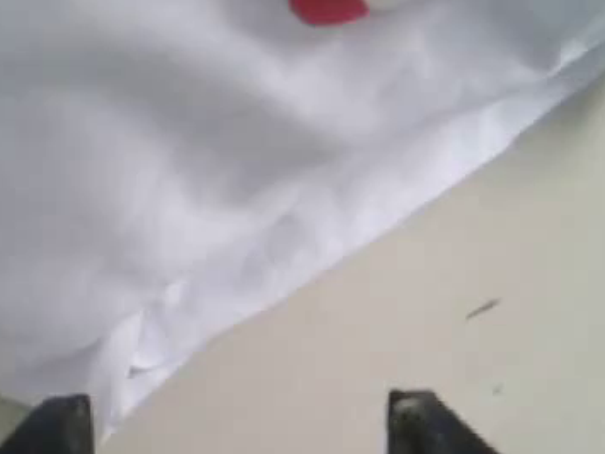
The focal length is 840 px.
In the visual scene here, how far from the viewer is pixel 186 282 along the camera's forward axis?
193mm

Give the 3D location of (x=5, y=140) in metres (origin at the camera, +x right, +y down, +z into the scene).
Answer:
(-0.050, -0.015, 0.139)

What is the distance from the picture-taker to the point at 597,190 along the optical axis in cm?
29.7

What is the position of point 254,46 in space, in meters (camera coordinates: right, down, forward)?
(-0.009, -0.033, 0.153)

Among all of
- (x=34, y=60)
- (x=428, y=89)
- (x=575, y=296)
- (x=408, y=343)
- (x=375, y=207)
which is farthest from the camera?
(x=575, y=296)

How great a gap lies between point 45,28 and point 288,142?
61 millimetres

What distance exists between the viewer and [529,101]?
0.25m

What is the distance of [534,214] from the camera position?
0.915 feet

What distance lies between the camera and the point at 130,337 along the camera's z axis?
0.588ft

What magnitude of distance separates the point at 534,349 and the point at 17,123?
208 millimetres

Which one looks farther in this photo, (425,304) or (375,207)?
(425,304)

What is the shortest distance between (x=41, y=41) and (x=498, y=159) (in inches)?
6.55

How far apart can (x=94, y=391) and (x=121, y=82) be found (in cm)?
7.0

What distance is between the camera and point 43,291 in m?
0.16

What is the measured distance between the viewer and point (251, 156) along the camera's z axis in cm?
17.6

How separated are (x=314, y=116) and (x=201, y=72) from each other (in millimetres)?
32

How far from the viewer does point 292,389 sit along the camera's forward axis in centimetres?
22.8

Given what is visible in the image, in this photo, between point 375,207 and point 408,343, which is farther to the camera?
point 408,343

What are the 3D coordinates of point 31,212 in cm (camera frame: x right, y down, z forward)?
(-4.9, -0.3, 15.0)

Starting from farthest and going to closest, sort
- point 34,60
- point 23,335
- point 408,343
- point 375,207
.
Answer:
point 408,343
point 375,207
point 23,335
point 34,60

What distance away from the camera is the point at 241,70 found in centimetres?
15.4

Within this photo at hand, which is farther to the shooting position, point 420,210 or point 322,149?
point 420,210
